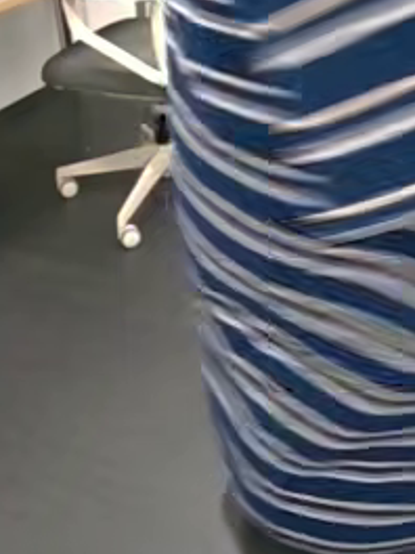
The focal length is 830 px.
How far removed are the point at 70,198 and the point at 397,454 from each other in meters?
2.23

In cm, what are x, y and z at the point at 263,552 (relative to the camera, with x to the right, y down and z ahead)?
(4.0, 19.5, 58.7)

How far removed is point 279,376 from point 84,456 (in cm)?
130.5

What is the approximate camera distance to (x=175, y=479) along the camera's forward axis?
1.62 meters

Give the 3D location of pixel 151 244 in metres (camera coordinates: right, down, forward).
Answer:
(-0.157, -0.094, 2.351)

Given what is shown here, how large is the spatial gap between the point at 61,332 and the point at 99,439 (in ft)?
1.29

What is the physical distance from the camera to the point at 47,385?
1876 millimetres

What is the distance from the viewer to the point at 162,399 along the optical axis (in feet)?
5.95

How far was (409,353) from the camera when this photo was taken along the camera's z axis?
1.326 ft

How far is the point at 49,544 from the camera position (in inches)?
59.45

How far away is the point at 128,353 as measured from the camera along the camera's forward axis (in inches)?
76.93

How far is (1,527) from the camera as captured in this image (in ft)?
5.08

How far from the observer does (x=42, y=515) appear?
1.57 meters

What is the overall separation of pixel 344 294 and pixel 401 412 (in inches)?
3.92

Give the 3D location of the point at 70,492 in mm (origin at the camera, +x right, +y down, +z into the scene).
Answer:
(-265, 415, 1606)

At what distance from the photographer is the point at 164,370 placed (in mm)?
1895
